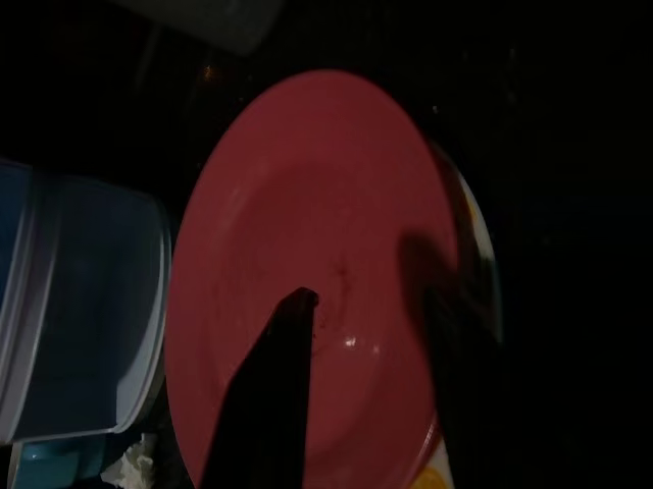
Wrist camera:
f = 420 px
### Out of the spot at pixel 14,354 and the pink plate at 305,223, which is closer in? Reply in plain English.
Between the spot at pixel 14,354 and the pink plate at 305,223, the lens is nearest to the pink plate at 305,223.

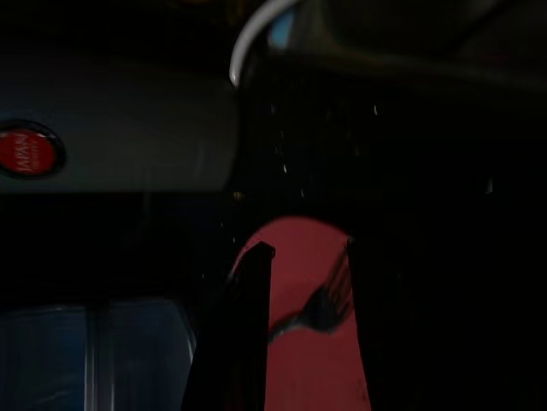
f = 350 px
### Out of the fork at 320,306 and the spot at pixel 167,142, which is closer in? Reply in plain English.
Between the fork at 320,306 and the spot at pixel 167,142, the lens is nearest to the fork at 320,306.

